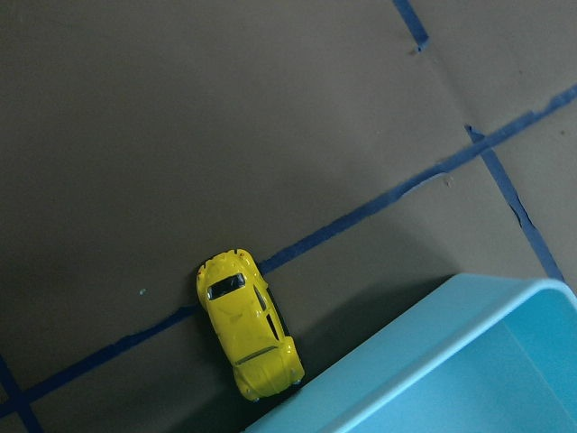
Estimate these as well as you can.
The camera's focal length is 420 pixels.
Width across the car at x=248, y=325, please. I need it in inches. Answer: approximately 1.7 in
What is the maximum extent of the car at x=248, y=325? I need it in inches. Answer: approximately 4.0 in
Camera distance of the car at x=248, y=325? I need it in inches. Answer: approximately 10.6 in
